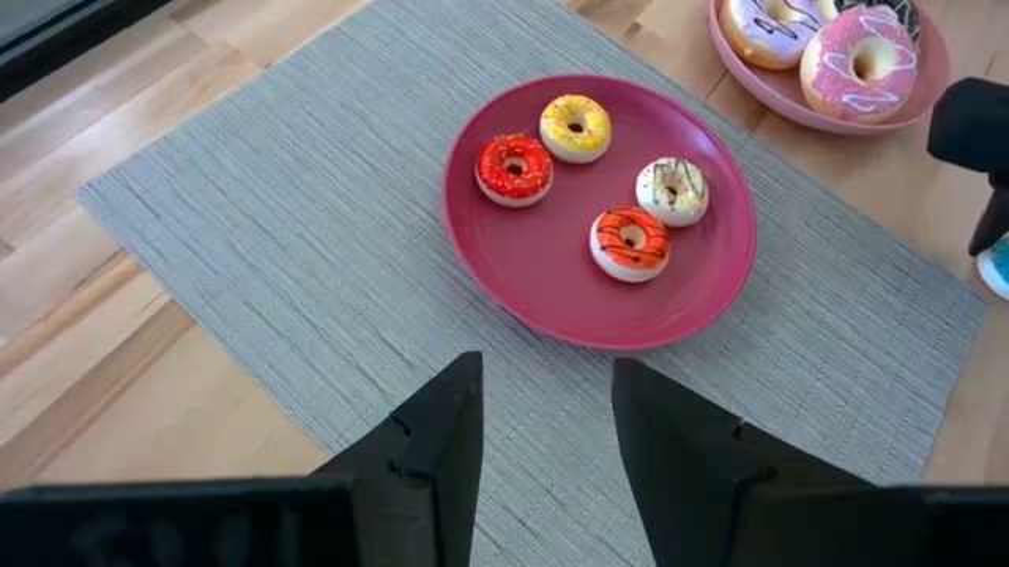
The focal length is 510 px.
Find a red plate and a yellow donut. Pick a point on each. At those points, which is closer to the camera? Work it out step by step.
Red plate: pixel (521, 244), depth ≈ 32.7 cm
Yellow donut: pixel (576, 131), depth ≈ 36.1 cm
Compare the depths: 32.7 < 36.1
Closer: red plate
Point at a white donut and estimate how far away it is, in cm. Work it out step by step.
Position in the image: (670, 189)
Opposite edges: (636, 192), (708, 192)
Apparent span = 708 − 636 = 72 px
Physical span ≈ 4.7 cm
Depth = focal length × physical span / apparent span = 510 × 4.7 / 72 = 33.3 cm
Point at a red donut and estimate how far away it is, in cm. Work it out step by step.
Position in the image: (513, 164)
Opposite edges: (476, 170), (552, 170)
Apparent span = 552 − 476 = 76 px
Physical span ≈ 4.9 cm
Depth = focal length × physical span / apparent span = 510 × 4.9 / 76 = 32.9 cm
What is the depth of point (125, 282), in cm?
29.6
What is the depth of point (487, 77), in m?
0.380
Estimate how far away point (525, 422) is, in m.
0.291
